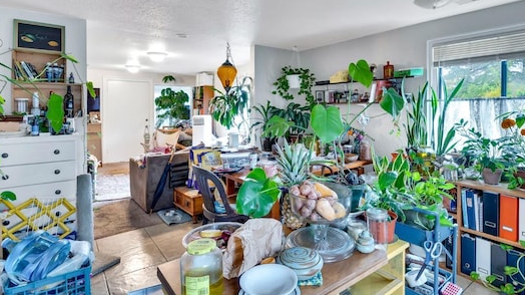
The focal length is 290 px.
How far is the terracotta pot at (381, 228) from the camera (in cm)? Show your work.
Endpoints: (380, 209), (380, 244)
True span ~ 15.2 cm
Span in the image = 244 - 209 = 35 px
Depth = focal length * true span / span in the image = 290 * 15.2 / 35 = 125.9 cm
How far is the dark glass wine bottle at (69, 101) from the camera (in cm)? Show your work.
Endpoints: (68, 85), (70, 118)
True span ~ 34.3 cm
Span in the image = sqrt((70 - 68)**2 + (118 - 85)**2) = 33 px
Depth = focal length * true span / span in the image = 290 * 34.3 / 33 = 301.4 cm
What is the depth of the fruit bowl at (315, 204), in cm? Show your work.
Endpoints: (290, 207), (346, 207)
True span ~ 21.4 cm
Span in the image = 346 - 290 = 56 px
Depth = focal length * true span / span in the image = 290 * 21.4 / 56 = 110.8 cm
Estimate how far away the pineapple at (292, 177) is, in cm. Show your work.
Endpoints: (294, 142), (299, 227)
True span ~ 36.7 cm
Span in the image = sqrt((299 - 294)**2 + (227 - 142)**2) = 85 px
Depth = focal length * true span / span in the image = 290 * 36.7 / 85 = 125.2 cm
